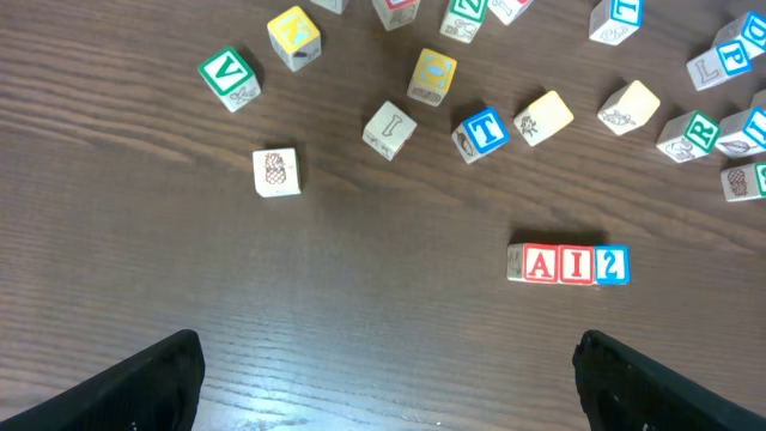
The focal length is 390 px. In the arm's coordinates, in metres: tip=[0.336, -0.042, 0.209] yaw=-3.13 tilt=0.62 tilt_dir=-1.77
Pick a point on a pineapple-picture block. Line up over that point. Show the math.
Pineapple-picture block: pixel (275, 162)
Spot straight below the gripper: (342, 299)
Error right in the image ≈ -0.053 m
Error up in the image ≈ 0.100 m
Image right, in the arm's axes = (cos(yaw), sin(yaw)) = (cos(-3.13), sin(-3.13)) = (-1.000, -0.012)
Image up, in the arm's axes = (-sin(yaw), cos(yaw)) = (0.012, -1.000)
Move = error right × image right + error up × image up = -0.053 × (-1.000, -0.012) + 0.100 × (0.012, -1.000) = (0.054, -0.099) m
Goal = tip + move = (0.336, -0.042) + (0.054, -0.099) = (0.390, -0.141) m
Distance to move = √(0.054² + (-0.099)²) = 0.113 m
Lined up to begin with (within 0.02 m)? 0.113 ≥ 0.02, so no
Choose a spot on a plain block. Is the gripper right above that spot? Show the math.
Plain block: pixel (546, 115)
Spot straight below the gripper: (342, 299)
Error right in the image ≈ 0.159 m
Error up in the image ≈ 0.149 m
Image right, in the arm's axes = (cos(yaw), sin(yaw)) = (cos(-3.13), sin(-3.13)) = (-1.000, -0.012)
Image up, in the arm's axes = (-sin(yaw), cos(yaw)) = (0.012, -1.000)
Move = error right × image right + error up × image up = 0.159 × (-1.000, -0.012) + 0.149 × (0.012, -1.000) = (-0.157, -0.151) m
Goal = tip + move = (0.336, -0.042) + (-0.157, -0.151) = (0.179, -0.193) m
Distance to move = √((-0.157)² + (-0.151)²) = 0.218 m
Lined up (within 0.02 m)? 0.218 ≥ 0.02, so no
